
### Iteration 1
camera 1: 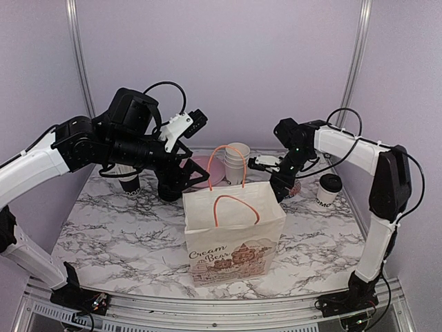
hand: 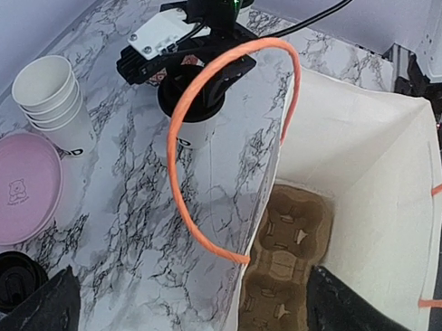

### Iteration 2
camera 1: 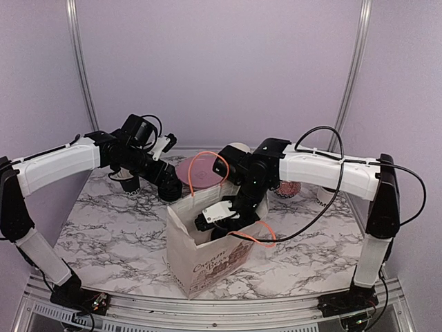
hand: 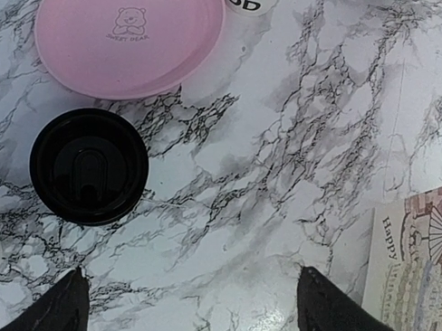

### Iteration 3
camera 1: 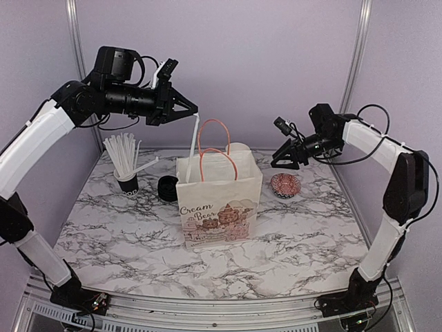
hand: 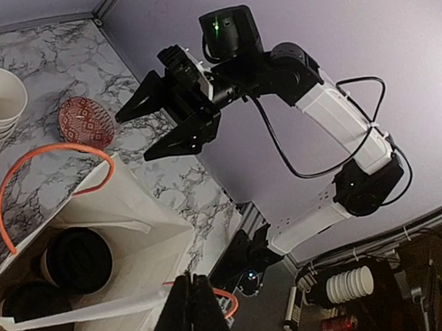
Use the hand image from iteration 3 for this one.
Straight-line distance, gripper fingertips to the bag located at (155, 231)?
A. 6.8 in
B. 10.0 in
B.
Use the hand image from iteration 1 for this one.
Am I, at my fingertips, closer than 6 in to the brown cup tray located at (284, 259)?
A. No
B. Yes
A.
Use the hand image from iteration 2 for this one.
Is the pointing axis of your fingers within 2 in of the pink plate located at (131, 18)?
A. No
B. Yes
A.
